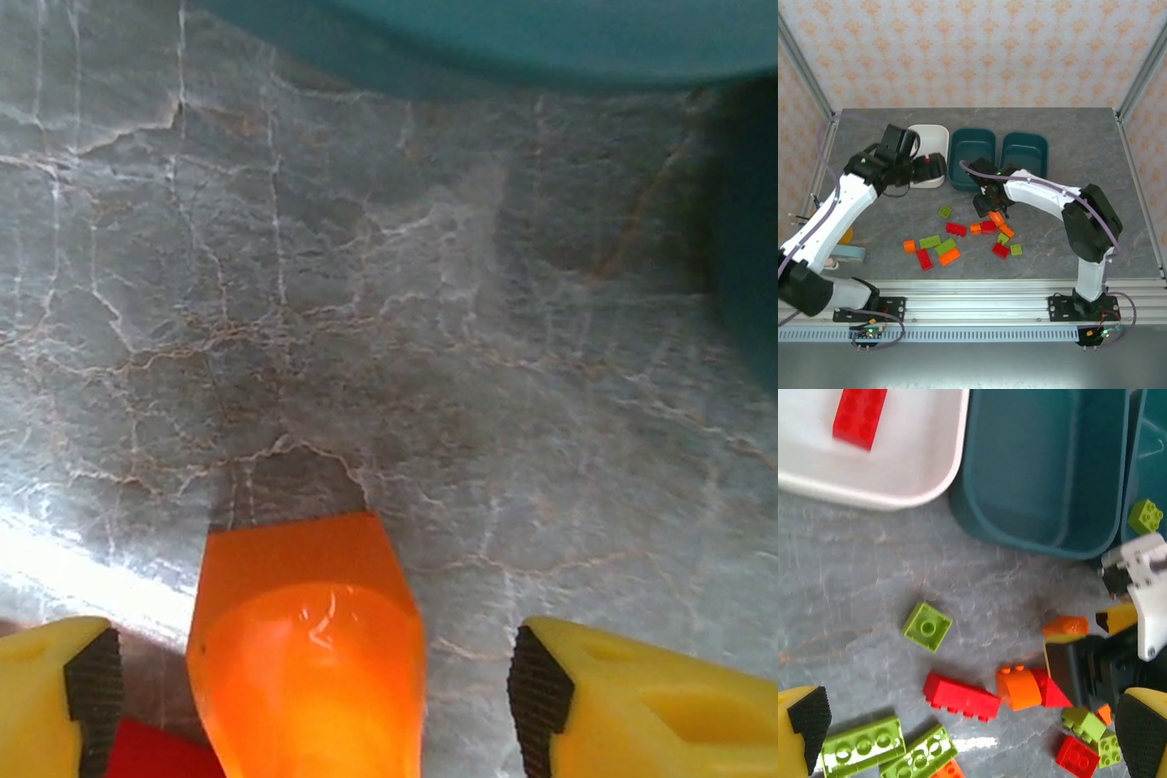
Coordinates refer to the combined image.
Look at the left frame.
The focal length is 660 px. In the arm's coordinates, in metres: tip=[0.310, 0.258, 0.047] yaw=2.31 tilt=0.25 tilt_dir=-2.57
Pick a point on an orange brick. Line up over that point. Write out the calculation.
Orange brick: pixel (307, 666)
Going straight down, the gripper lands at: (315, 646)
Offset right in the image ~ -0.001 m
Offset up in the image ~ -0.003 m
Image right, in the arm's axes = (cos(yaw), sin(yaw)) = (cos(2.31), sin(2.31)) = (-0.674, 0.739)
Image up, in the arm's axes = (-sin(yaw), cos(yaw)) = (-0.739, -0.674)
Move = offset right * image right + offset up * image up = -0.001 * (-0.674, 0.739) + (-0.003) * (-0.739, -0.674) = (0.003, 0.001) m
New position = tip + move = (0.310, 0.258) + (0.003, 0.001) = (0.313, 0.259) m
Distance to move = sqrt(0.003**2 + 0.001**2) = 0.003 m
Lined up to begin with (within 0.02 m)? 0.003 < 0.02, so yes
